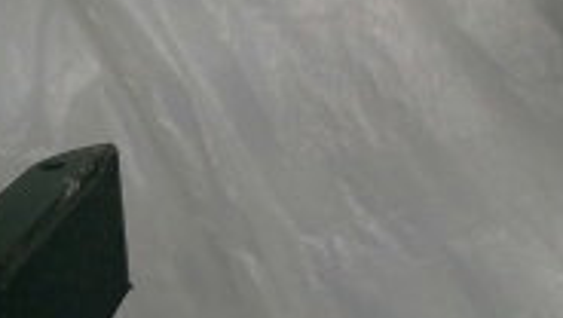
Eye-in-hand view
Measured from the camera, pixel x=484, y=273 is 16cm away.
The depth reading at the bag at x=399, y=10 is 21cm.
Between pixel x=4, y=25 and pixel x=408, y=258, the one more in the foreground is pixel x=408, y=258.
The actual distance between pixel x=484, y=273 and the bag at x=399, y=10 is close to 9cm.
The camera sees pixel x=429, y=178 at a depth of 17cm.
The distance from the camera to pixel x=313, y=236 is 16cm.
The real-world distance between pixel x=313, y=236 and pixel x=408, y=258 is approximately 2cm.
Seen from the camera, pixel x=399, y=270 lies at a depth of 16cm.
